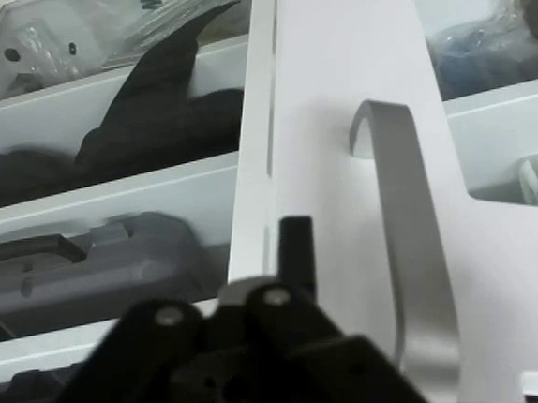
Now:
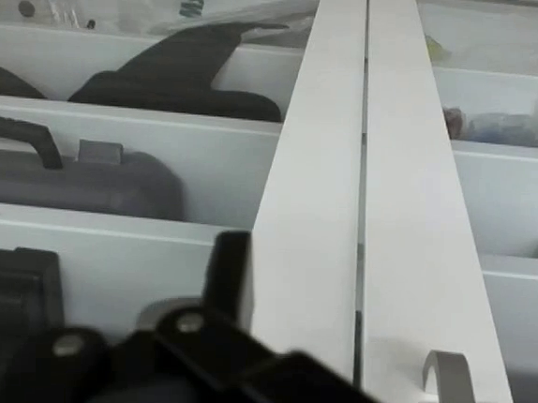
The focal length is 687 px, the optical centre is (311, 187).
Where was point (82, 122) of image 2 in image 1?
[86, 207]
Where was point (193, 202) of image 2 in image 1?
[206, 235]
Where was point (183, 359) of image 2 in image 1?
on the gripper
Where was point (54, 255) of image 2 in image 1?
hidden
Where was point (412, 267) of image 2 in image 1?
hidden
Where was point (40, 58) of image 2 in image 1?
[39, 125]
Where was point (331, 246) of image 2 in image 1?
hidden
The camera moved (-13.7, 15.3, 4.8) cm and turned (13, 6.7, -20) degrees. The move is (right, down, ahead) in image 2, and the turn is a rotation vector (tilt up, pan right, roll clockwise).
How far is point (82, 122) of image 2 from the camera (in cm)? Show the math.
Match in image 1: (86, 207)
Lens distortion: small
Without the rotation = (86, 207) rotated by (-13, -6.7, 20) degrees = (-32, 269)
Shift in y = 269 − 122 = 147 px
Pixels from centre = 269 − 187 = 82 px
Depth = (focal length × move down − pixels from centre × move ahead) ÷ shift = (687 × 15.3 − 82 × 4.8) ÷ 147 = (10511.1 − 393.6) ÷ 147 = 10117.5 ÷ 147 = 68.8 cm
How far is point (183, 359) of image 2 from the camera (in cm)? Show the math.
Match in image 1: it moves with the camera, so can't triangulate
Estimated depth ≈ 10.5 cm
